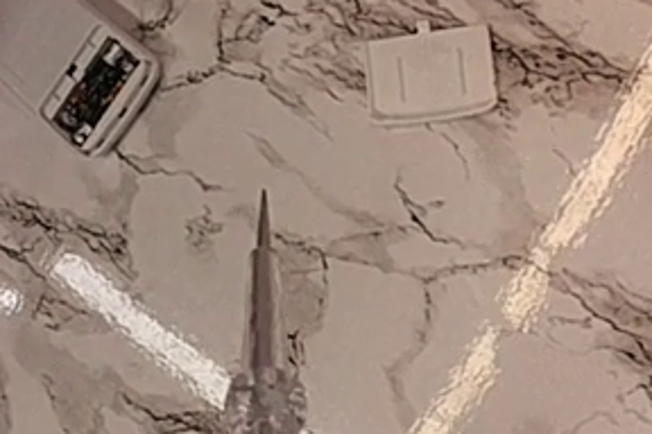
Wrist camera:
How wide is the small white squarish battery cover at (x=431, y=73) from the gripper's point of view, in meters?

Close to 0.048m.

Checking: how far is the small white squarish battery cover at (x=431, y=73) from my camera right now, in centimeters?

28.5cm, roughly.

